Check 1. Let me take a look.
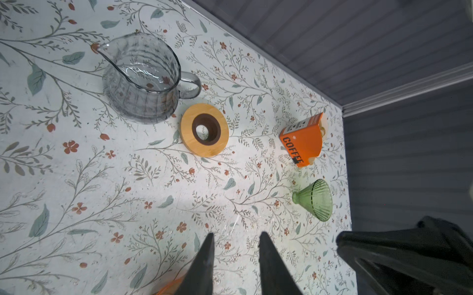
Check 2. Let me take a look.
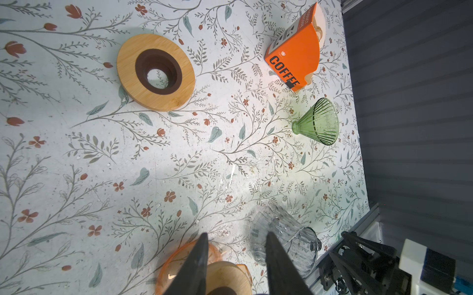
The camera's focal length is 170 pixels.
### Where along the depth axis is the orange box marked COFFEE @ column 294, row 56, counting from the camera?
Approximately 13.2 inches

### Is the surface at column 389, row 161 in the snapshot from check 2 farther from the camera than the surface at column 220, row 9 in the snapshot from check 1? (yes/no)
Yes

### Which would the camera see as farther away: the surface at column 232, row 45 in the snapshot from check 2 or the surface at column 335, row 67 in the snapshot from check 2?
The surface at column 335, row 67 in the snapshot from check 2

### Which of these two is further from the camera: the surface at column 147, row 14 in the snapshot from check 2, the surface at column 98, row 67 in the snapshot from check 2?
The surface at column 147, row 14 in the snapshot from check 2

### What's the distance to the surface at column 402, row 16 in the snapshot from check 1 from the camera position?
Approximately 15.9 inches

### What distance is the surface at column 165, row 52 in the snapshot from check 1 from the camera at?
Approximately 9.5 inches

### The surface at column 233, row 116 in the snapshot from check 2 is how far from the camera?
Approximately 12.8 inches

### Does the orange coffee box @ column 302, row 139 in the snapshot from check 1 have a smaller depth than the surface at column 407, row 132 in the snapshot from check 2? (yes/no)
Yes

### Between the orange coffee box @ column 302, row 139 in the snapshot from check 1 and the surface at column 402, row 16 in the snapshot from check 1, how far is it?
Approximately 14.3 inches

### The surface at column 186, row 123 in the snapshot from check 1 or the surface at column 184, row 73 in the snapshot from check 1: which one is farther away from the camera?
The surface at column 186, row 123 in the snapshot from check 1

